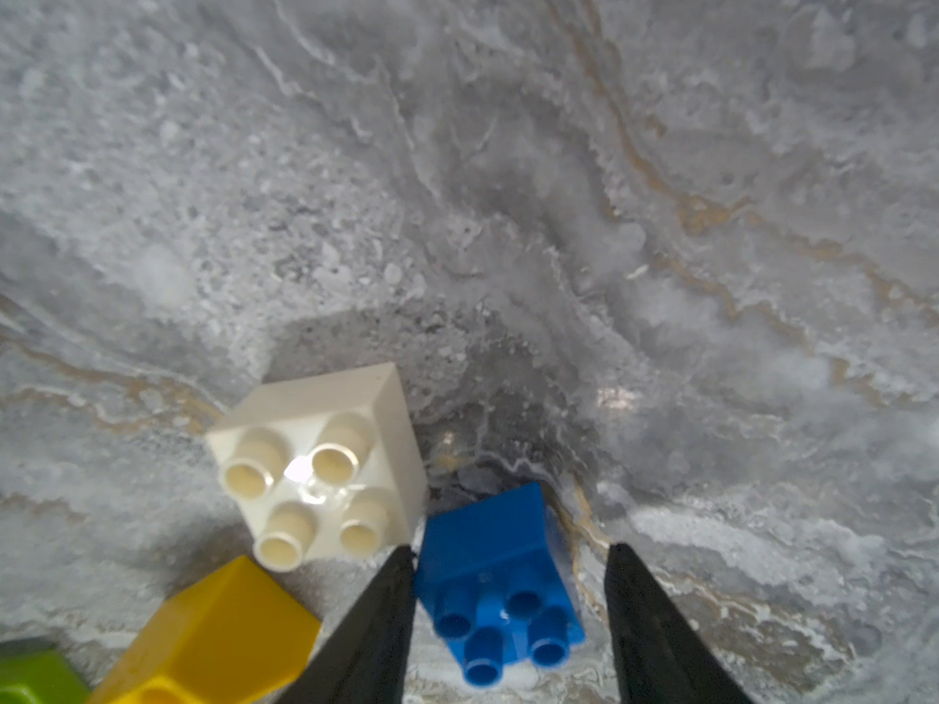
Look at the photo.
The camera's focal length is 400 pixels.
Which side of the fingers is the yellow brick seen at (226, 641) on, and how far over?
Left: 6.9 cm
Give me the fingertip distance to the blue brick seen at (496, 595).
Roughly 1.2 cm
